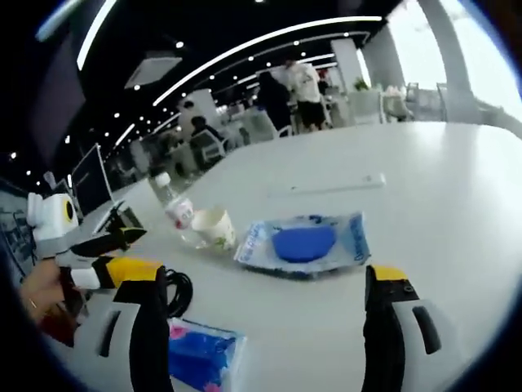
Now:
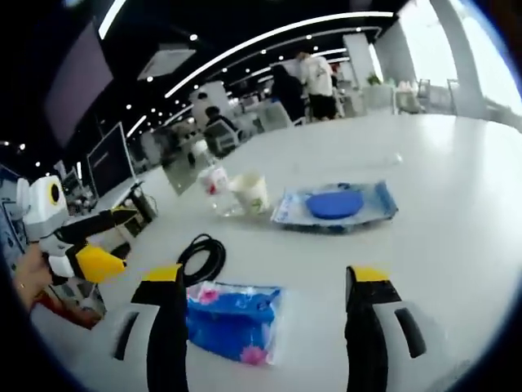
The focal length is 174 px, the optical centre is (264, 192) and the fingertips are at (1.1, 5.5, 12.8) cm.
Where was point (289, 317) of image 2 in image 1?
[246, 363]
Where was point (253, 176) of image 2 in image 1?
[215, 213]
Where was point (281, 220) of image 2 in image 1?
[245, 261]
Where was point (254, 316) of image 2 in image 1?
[212, 360]
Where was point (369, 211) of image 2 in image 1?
[339, 253]
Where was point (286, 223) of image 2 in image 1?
[249, 264]
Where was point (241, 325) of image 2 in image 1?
[203, 365]
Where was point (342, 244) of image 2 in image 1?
[308, 291]
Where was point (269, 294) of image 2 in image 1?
[227, 339]
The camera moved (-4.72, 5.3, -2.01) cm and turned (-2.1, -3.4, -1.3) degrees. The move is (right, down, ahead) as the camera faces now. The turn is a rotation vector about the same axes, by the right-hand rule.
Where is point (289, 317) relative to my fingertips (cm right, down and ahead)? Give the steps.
Same point in image 1: (246, 363)
Lens distortion: too large to triangulate
Depth ≈ 15.7 cm
Right of the camera ≈ 2.8 cm
Down from the camera ≈ 14.0 cm
From the fingertips = (right, down, depth) - fingertips = (2.8, 14.0, 15.7) - (1.1, 5.5, 12.8) = (1.7, 8.5, 2.9) cm
Is that point where the fingertips would close? no
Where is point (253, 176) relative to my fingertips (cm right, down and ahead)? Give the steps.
Same point in image 1: (215, 213)
Lens distortion: small
With the camera's turn undone = (215, 213) rotated by (2.1, 3.4, 1.3) degrees = (226, 205)
Parallax in y = 205 - 176 = 29 px
Pixels from centre = 205 - 192 = 13 px
Depth = (focal length * move down - pixels from centre * move ahead) / parallax = (174 * 5.3 - 13 * (-2.01)) / 29 = (922.2 - (-26.13)) / 29 = 948.33 / 29 = 32.7 cm
Right of the camera = (x - centre x) * depth / focal length = (253 - 264) * 32.7 / 174 = -2.1 cm
Down from the camera = (y - centre y) * depth / focal length = (176 - 192) * 32.7 / 174 = -3.0 cm
From the fingertips = (right, down, depth) - fingertips = (-2.1, -3.0, 32.7) - (1.1, 5.5, 12.8) = (-3.2, -8.5, 19.9) cm
Is that point where the fingertips would close? no
